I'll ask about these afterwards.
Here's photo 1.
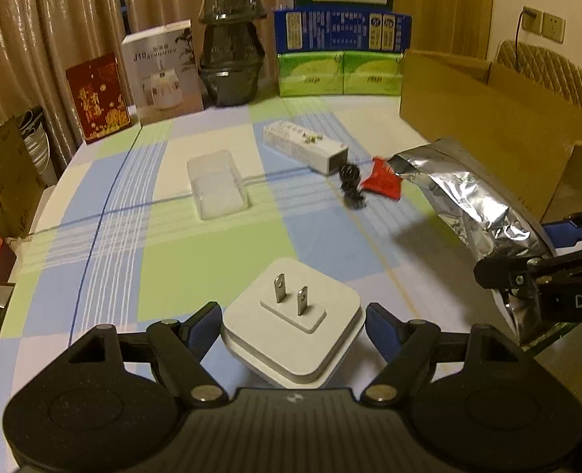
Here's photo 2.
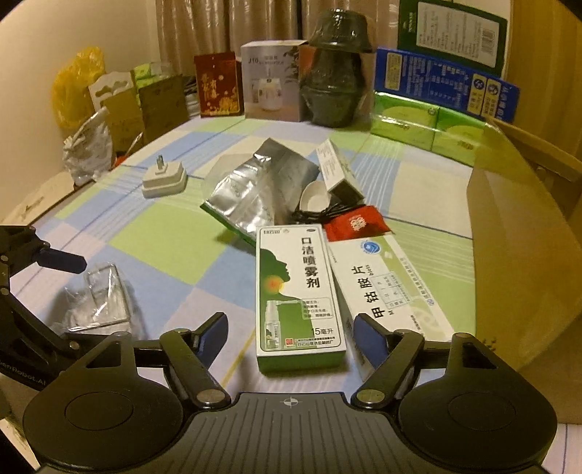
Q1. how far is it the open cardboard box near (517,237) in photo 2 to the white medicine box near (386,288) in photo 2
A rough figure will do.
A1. 110 millimeters.

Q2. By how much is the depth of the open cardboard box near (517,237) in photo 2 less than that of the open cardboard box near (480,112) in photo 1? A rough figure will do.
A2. 126 millimeters.

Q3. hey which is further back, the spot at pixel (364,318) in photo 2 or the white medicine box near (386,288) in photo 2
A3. The white medicine box near (386,288) in photo 2.

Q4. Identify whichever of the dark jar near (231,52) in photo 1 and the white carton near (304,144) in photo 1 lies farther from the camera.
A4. The dark jar.

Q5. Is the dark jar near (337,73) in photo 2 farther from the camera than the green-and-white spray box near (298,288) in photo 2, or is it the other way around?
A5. The dark jar.

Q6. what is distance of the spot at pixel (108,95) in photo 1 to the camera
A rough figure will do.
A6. 432 millimeters.

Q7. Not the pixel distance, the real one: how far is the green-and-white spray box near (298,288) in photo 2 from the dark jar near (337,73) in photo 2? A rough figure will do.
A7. 441 millimeters.

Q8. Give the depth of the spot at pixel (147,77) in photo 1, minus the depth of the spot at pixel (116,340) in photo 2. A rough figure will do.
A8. 363 millimeters.

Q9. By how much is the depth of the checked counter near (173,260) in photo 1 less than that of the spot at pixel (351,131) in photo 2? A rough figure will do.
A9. 237 millimeters.

